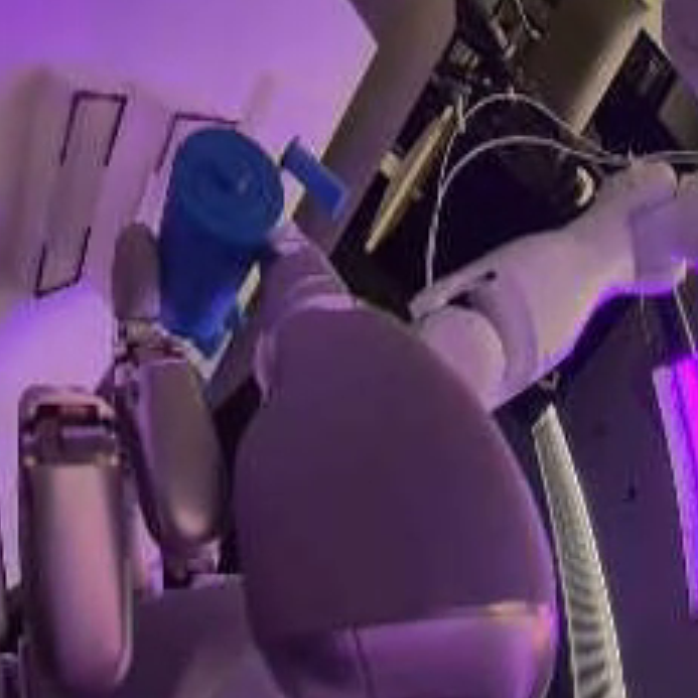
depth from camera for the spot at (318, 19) 0.193 meters
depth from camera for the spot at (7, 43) 0.059 meters
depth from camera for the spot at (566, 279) 0.421 meters
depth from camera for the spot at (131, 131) 0.100 meters
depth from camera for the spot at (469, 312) 0.382 meters
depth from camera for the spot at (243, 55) 0.151 meters
